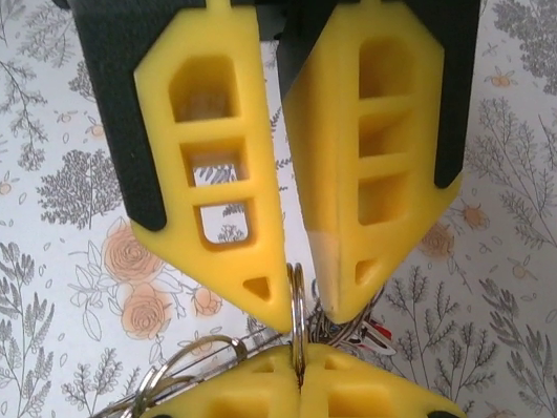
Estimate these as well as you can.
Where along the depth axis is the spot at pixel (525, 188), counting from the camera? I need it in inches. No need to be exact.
about 12 in

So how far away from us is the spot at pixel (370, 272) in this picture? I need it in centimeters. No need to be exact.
about 8 cm

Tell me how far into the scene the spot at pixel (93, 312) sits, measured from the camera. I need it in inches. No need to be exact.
about 10 in

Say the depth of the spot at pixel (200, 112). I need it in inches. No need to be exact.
about 3 in

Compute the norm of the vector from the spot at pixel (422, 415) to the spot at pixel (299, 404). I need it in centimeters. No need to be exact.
about 2 cm

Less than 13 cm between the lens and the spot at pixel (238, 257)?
yes

